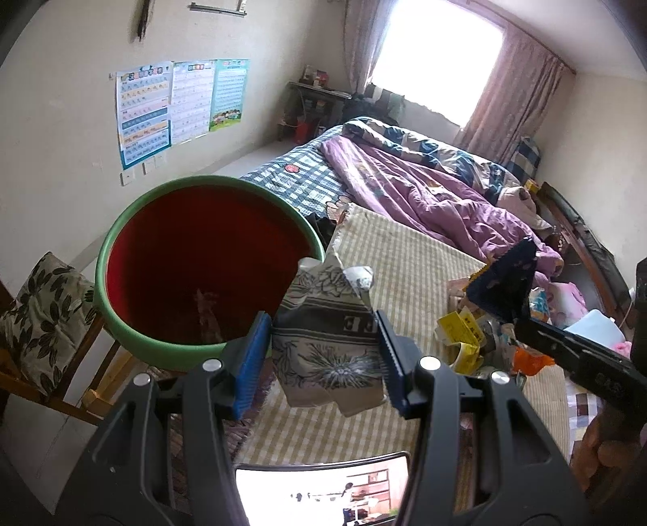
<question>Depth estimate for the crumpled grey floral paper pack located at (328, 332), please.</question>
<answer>Around 101 millimeters.</answer>
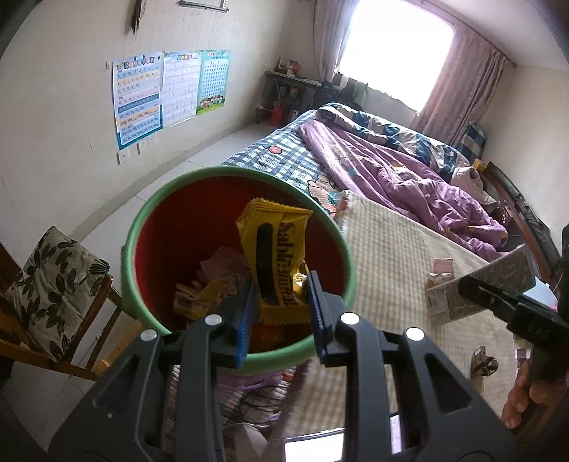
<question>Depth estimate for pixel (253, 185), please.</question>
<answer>Around 288 millimeters.</answer>
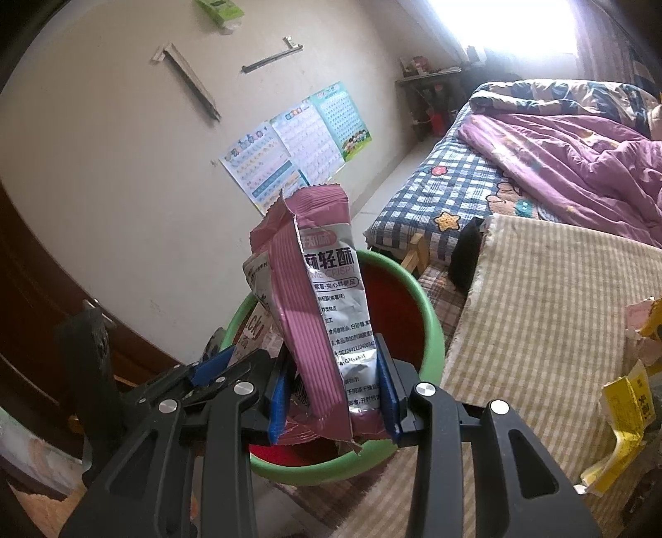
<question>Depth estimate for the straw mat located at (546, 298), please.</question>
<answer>Around 185 millimeters.</answer>
